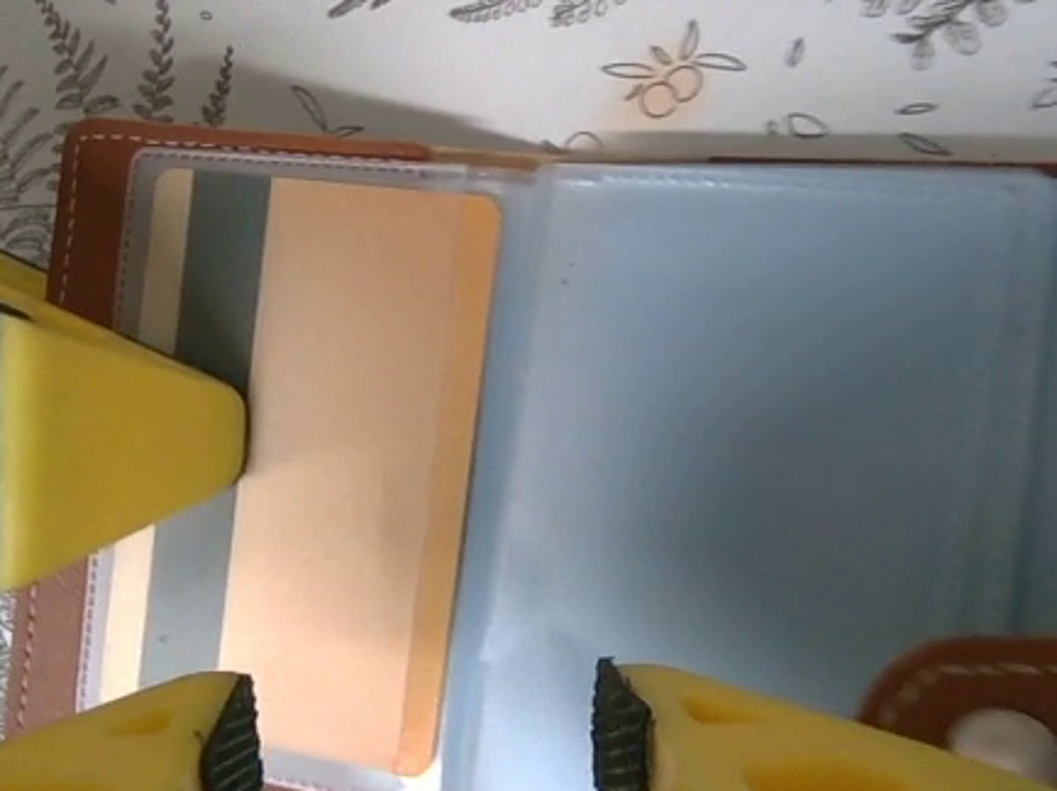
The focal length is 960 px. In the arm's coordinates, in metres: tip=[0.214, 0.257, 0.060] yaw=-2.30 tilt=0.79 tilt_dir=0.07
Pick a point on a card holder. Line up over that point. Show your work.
Card holder: at (775, 399)
Going straight down, the gripper lands at: (599, 635)
Error right in the image ≈ 0.024 m
Error up in the image ≈ 0.031 m
Image right, in the arm's axes = (cos(yaw), sin(yaw)) = (cos(-2.30), sin(-2.30)) = (-0.666, -0.746)
Image up, in the arm's axes = (-sin(yaw), cos(yaw)) = (0.746, -0.666)
Move = error right * image right + error up * image up = 0.024 * (-0.666, -0.746) + 0.031 * (0.746, -0.666) = (0.007, -0.039) m
Goal = tip + move = (0.214, 0.257) + (0.007, -0.039) = (0.221, 0.218) m
Distance to move = sqrt(0.007^2 + (-0.039)^2) = 0.040 m
Lined up before moving (within 0.02 m)? 0.040 >= 0.02, so no
